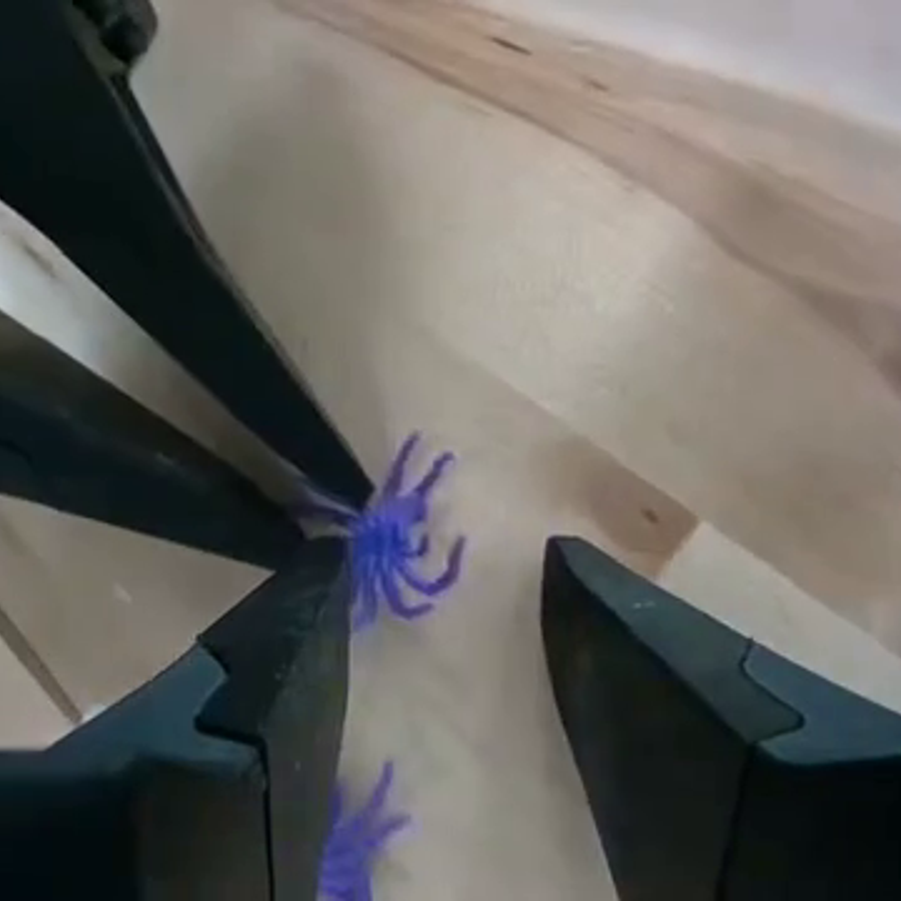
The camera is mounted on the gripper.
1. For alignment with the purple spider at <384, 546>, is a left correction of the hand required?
Yes.
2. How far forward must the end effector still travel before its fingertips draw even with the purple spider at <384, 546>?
About 1.1 cm.
